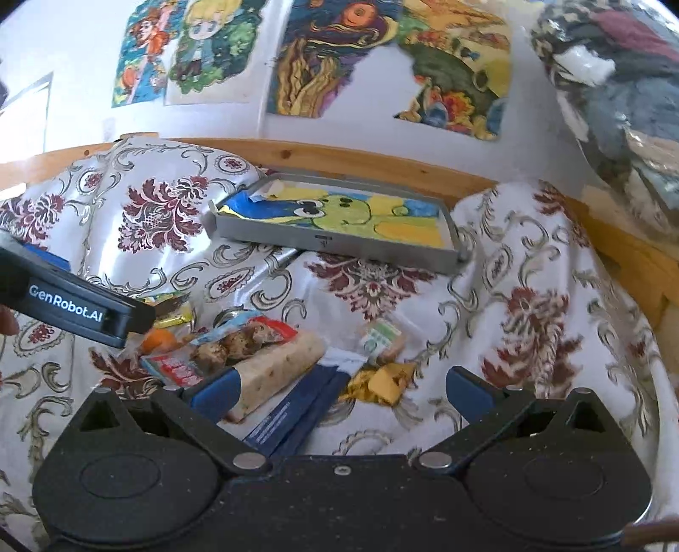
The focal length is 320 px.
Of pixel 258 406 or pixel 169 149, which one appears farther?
pixel 169 149

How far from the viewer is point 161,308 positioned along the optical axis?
1.048 ft

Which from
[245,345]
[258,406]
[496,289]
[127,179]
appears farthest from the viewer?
[127,179]

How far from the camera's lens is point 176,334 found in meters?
0.324

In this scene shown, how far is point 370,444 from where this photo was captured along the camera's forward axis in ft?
0.750

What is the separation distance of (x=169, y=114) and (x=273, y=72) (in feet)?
1.009

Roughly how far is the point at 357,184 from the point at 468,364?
1.491 feet

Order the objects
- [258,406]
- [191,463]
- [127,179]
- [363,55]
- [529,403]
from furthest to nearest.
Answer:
[363,55] > [127,179] > [258,406] > [529,403] > [191,463]

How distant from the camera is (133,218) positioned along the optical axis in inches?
15.65

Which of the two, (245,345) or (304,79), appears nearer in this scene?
(245,345)

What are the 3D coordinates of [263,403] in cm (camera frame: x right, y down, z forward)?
(-7.0, 9.5, 25.7)

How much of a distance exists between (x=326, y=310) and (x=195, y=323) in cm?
15.6

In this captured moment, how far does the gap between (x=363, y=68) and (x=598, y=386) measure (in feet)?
2.303

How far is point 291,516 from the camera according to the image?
42 mm

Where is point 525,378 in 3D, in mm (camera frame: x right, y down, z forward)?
(158, 75, 239)

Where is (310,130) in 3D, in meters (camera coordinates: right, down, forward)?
(-0.076, -0.365, 0.645)

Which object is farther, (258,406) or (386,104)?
(386,104)

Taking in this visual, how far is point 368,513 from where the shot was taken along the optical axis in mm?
43

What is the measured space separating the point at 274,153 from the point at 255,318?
424 mm

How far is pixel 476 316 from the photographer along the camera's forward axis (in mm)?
369

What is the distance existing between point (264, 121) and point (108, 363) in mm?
617

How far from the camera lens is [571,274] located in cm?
29.6

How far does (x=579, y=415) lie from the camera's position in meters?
0.067
